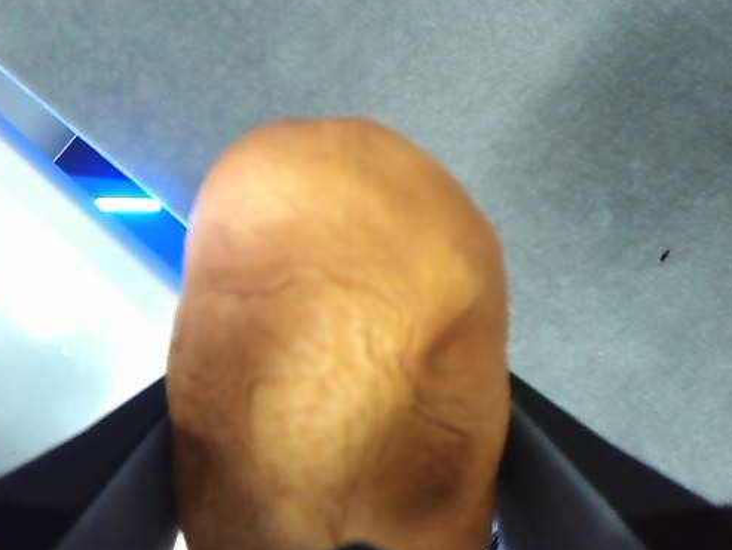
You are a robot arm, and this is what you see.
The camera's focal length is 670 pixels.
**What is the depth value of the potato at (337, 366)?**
About 8.6 centimeters

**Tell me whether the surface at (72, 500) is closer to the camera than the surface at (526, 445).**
Yes

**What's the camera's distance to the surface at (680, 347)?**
About 30.4 centimeters

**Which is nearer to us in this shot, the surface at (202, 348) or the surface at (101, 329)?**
The surface at (202, 348)

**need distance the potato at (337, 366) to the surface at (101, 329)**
About 25.7 centimeters

